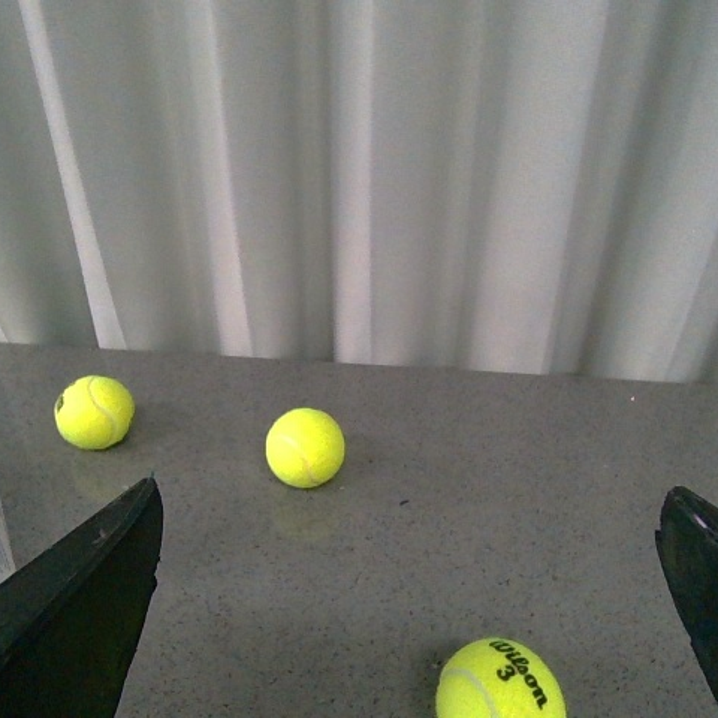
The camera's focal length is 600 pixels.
Input: How much should the end effector move right or left, up or down, and forward or back to get to the ball at pixel (495,679)? No need to be exact.
Output: 66 mm right / 222 mm down / 107 mm forward.
